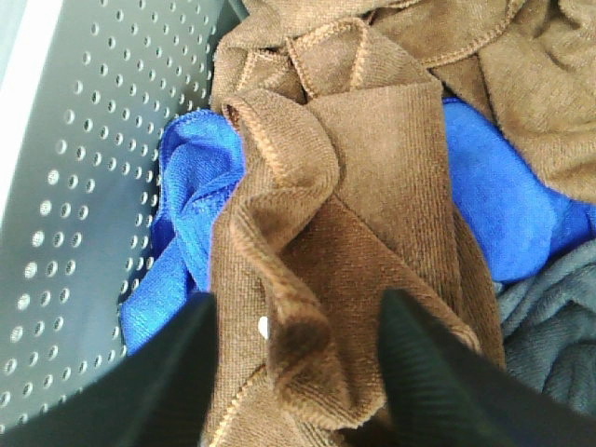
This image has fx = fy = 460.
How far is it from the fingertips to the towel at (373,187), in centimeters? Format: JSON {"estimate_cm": 7.7}
